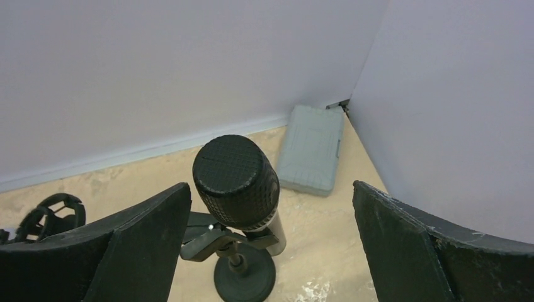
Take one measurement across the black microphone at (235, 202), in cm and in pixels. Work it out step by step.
True size ≈ 4.0 cm
Endpoints: (213, 216), (277, 178)
Size in pixels = √((277 - 213)² + (216 - 178)²) = 74 px
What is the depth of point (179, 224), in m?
0.131
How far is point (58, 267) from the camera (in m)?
0.060
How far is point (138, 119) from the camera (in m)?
0.550
